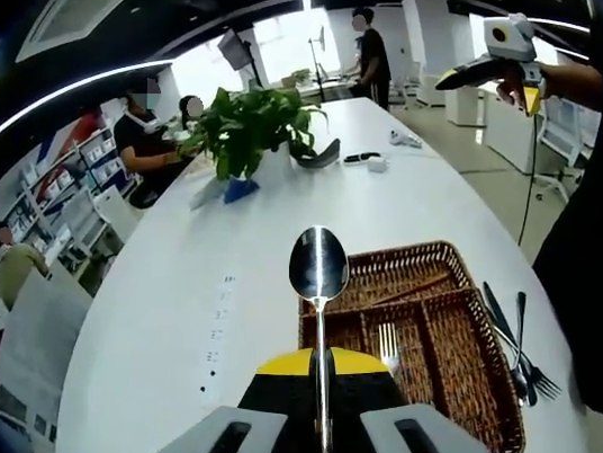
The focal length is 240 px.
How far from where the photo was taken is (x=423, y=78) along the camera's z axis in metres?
3.248

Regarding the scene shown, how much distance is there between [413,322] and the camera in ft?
0.956

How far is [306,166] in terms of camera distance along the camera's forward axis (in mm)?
757

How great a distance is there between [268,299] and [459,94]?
3.530 meters

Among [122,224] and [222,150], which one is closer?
[222,150]

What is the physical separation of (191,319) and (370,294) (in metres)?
0.337

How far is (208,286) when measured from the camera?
461 mm

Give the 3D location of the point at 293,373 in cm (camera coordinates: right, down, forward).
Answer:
(-0.4, 5.9, 8.3)

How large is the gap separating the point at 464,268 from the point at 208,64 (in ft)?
19.598

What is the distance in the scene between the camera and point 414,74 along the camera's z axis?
3.739 m

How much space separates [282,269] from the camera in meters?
0.448

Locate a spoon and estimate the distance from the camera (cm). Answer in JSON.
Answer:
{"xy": [318, 268], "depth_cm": 15.7}

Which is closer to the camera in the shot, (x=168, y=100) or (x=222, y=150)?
(x=222, y=150)

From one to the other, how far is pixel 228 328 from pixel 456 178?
2.161ft

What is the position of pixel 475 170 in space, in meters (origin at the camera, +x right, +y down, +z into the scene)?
(1.619, -0.571, 1.760)

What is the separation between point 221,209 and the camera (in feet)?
2.342

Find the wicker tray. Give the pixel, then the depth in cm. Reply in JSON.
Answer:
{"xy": [467, 361], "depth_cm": 22.1}

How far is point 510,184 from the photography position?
4.943 feet
